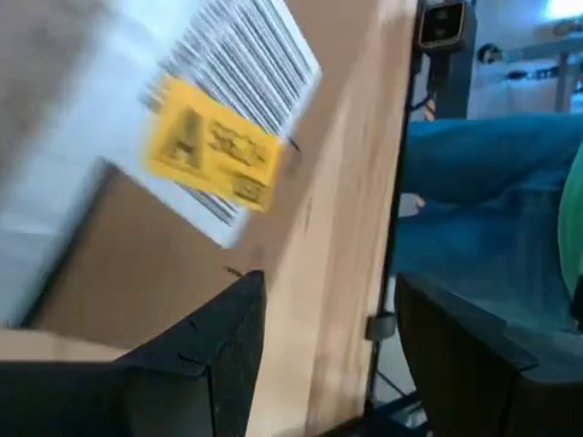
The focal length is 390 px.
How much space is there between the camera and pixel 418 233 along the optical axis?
853 millimetres

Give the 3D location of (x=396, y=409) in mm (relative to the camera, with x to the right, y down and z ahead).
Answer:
(120, 219, 447)

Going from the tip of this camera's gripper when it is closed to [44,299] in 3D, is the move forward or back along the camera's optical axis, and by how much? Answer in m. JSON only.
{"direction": "forward", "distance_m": 0.083}

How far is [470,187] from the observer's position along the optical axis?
83.0 cm

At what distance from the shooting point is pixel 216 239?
268mm

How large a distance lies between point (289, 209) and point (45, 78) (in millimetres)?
190

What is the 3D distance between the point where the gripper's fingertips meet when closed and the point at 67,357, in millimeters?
169

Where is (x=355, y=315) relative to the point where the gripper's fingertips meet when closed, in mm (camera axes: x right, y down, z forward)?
(56, 77, 288)

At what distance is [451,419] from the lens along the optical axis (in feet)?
0.233

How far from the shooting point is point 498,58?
7.963ft

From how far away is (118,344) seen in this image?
222 mm

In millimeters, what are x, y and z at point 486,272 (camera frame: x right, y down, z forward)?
(375, 104, 759)

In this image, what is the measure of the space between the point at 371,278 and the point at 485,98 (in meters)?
2.452

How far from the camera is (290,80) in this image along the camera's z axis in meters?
0.310

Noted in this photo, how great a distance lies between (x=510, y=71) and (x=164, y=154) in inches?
112.76

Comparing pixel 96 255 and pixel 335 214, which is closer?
pixel 96 255

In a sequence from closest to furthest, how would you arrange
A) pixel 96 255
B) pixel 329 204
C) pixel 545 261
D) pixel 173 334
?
pixel 173 334 < pixel 96 255 < pixel 329 204 < pixel 545 261

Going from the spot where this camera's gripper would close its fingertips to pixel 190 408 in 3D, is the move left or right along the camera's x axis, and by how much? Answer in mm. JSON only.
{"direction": "left", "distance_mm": 21}

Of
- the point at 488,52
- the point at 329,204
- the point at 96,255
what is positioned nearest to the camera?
the point at 96,255

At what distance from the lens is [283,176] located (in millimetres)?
313

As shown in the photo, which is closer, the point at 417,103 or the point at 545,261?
the point at 417,103

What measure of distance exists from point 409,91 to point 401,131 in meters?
0.045

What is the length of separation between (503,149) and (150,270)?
30.36 inches

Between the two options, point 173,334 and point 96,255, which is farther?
point 96,255

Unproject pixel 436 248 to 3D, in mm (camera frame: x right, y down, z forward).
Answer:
(301, 62, 820)

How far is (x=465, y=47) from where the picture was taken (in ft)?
1.325

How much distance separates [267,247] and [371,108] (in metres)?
0.187
